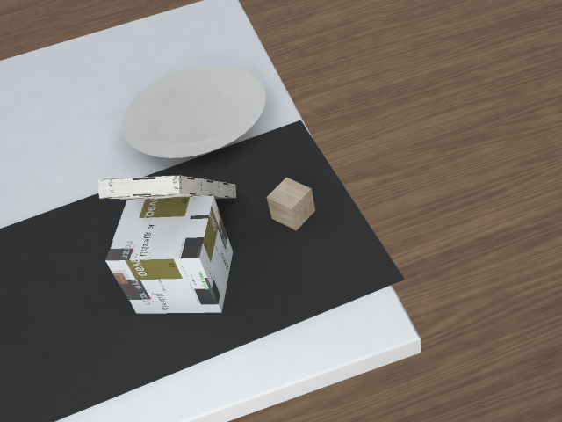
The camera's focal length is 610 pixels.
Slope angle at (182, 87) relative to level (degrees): 21
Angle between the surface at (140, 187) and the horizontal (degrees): 43
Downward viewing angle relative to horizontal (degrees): 46
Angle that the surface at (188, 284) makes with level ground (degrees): 90
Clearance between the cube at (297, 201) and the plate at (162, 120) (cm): 11.2
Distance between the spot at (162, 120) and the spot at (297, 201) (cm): 27.3
